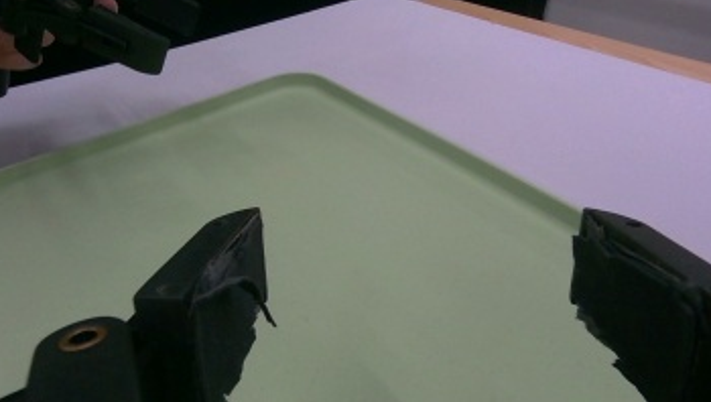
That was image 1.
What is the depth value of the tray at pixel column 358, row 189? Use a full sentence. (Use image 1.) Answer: In camera coordinates, the tray at pixel column 358, row 189 has a depth of 276 mm.
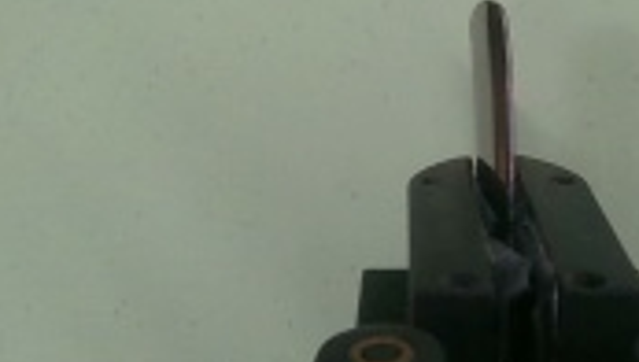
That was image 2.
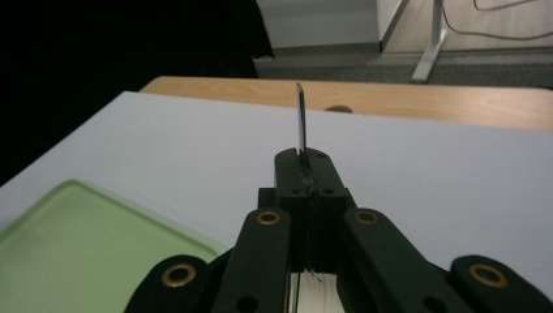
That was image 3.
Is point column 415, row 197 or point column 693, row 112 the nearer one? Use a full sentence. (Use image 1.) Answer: Of point column 415, row 197 and point column 693, row 112, the camera is closer to point column 415, row 197.
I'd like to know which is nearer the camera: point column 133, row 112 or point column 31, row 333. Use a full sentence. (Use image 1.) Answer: Comparing how far point column 133, row 112 and point column 31, row 333 are from the camera, the nearer is point column 31, row 333.
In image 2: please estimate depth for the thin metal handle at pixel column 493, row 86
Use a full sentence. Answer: From the lens, the thin metal handle at pixel column 493, row 86 is about 116 mm away.
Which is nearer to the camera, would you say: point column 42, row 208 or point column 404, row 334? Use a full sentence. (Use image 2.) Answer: When point column 42, row 208 and point column 404, row 334 are compared by distance to the camera, the closer is point column 404, row 334.
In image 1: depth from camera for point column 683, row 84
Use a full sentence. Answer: The distance between the lens and point column 683, row 84 is 348 mm.
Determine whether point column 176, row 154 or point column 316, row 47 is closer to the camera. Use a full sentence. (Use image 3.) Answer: Comparing point column 176, row 154 with point column 316, row 47, the nearer to the camera is point column 176, row 154.
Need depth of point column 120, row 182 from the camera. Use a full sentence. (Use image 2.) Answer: Seen from the camera, point column 120, row 182 lies at a depth of 155 mm.
